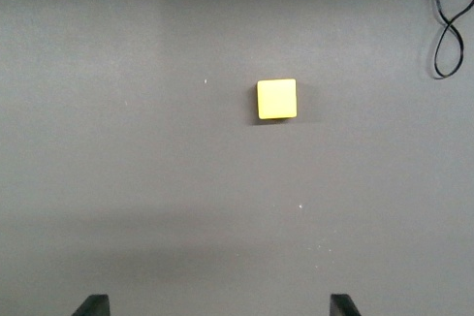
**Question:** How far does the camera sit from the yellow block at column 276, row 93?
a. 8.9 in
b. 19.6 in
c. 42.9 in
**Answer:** b. 19.6 in

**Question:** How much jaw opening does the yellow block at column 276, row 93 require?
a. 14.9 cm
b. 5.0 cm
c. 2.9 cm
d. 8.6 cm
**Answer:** b. 5.0 cm

